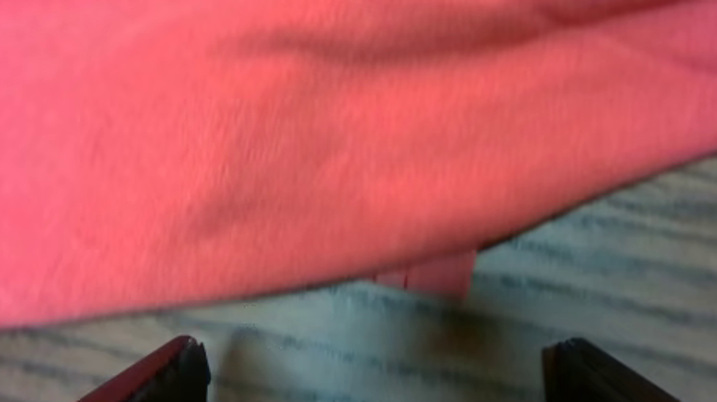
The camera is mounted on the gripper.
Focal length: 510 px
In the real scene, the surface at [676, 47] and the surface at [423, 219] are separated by 64 mm, point to point.
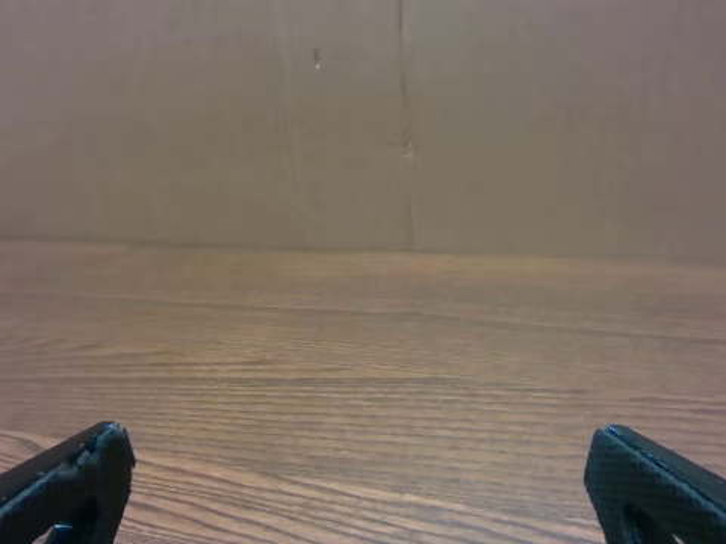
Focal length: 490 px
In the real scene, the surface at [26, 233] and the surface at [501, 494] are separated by 846 mm, point to point.
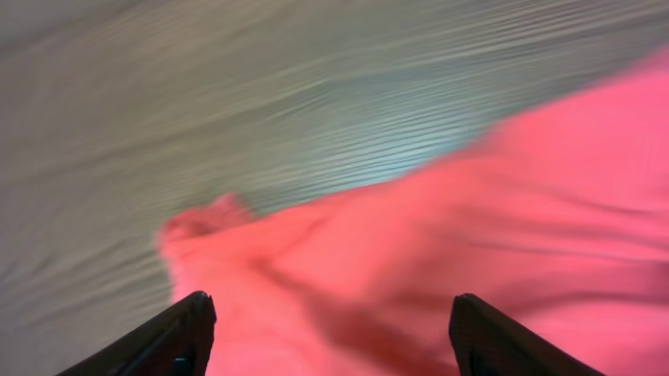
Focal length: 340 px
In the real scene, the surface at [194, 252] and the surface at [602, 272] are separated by 300 mm, point to point.
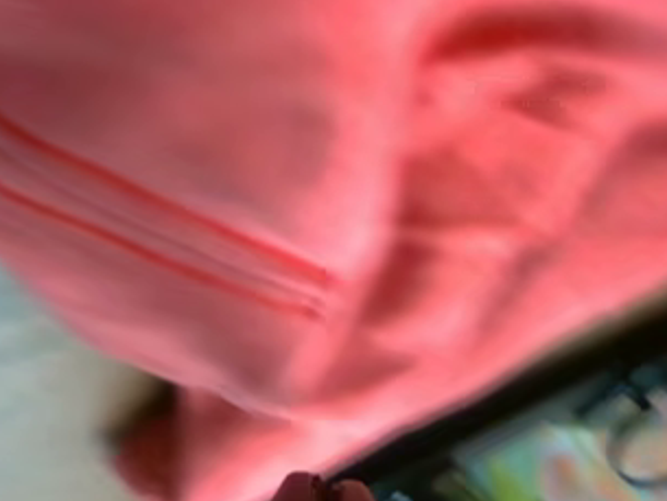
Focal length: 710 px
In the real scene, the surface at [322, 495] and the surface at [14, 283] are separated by 57 mm, point to point.
